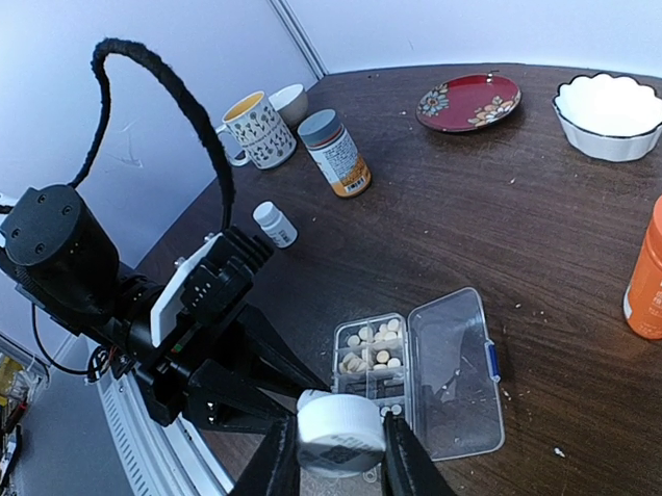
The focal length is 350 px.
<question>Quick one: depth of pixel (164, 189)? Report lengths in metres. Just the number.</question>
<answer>0.717</answer>
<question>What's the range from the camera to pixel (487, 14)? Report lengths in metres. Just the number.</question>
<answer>0.470</answer>
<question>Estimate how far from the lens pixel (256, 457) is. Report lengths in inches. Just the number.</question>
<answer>2.8</answer>
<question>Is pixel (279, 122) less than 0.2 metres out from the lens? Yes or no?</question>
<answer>No.</answer>
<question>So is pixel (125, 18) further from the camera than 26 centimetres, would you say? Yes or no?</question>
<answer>Yes.</answer>
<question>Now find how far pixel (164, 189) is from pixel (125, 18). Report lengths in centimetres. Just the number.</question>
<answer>39.5</answer>
